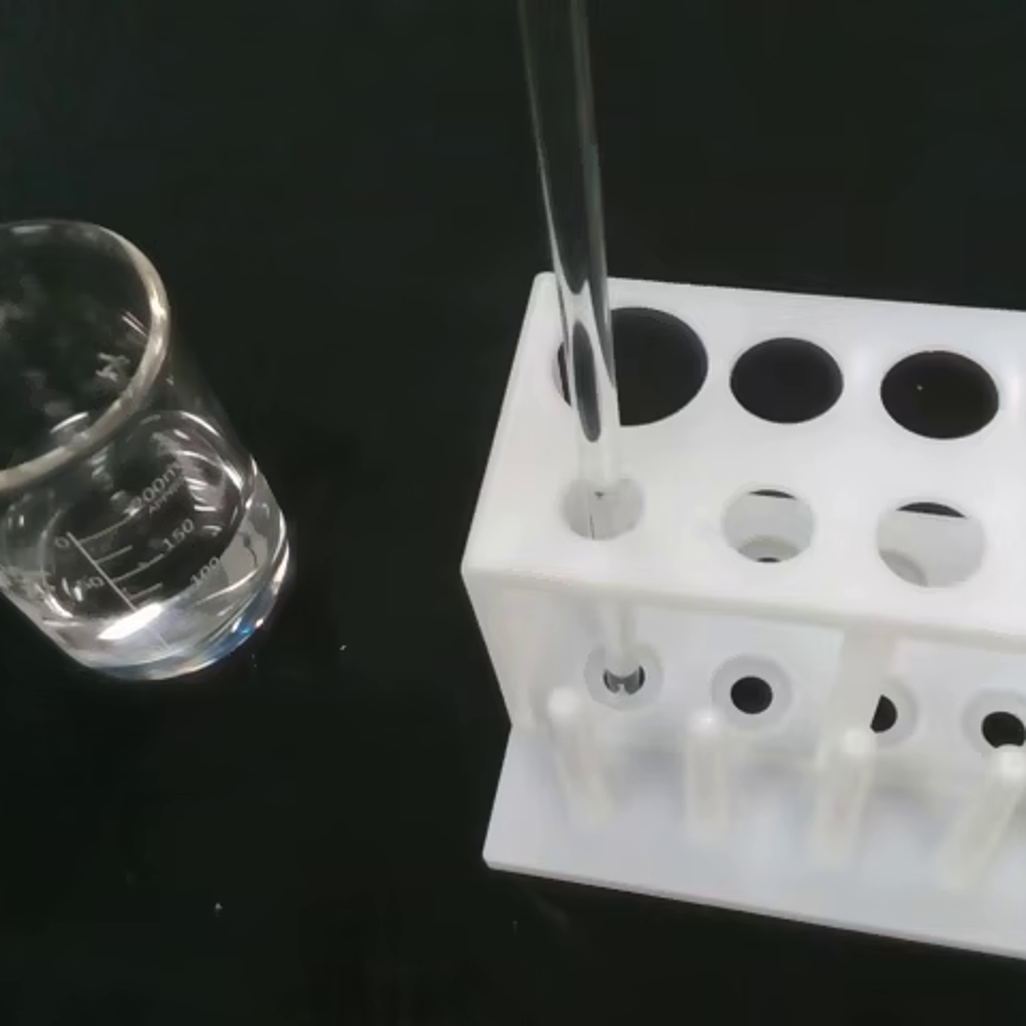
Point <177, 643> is 17 mm above the work surface.
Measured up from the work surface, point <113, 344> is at 64 mm.
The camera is 293 mm above the work surface.
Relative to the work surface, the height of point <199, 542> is 44 mm.
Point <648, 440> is 89 mm above the work surface.
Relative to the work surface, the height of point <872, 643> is 78 mm.
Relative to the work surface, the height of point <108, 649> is 21 mm.
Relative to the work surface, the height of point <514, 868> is 0 mm.
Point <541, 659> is 38 mm above the work surface.
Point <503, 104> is 0 mm above the work surface.
